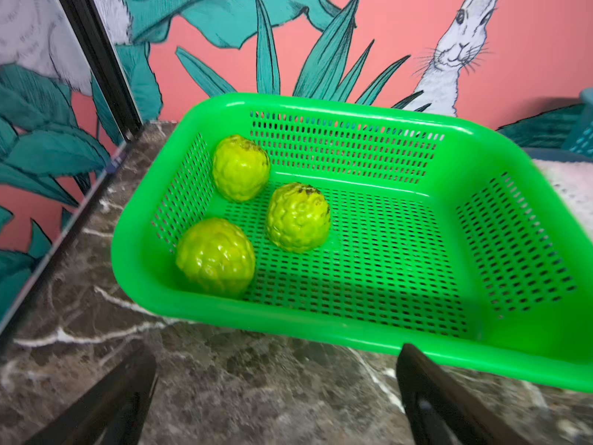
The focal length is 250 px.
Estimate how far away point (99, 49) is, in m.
0.36
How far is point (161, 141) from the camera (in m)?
0.40
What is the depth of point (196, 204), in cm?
28.3
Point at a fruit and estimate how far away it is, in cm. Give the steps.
Location: (214, 249)
Opposite edges: (183, 234), (252, 278)
Size in the image = √((252 − 183)² + (278 − 234)²) = 82 px
Physical size ≈ 7.1 cm
Distance = focal length × physical size ÷ size in the image = 250 × 7.1 ÷ 82 = 21.6 cm
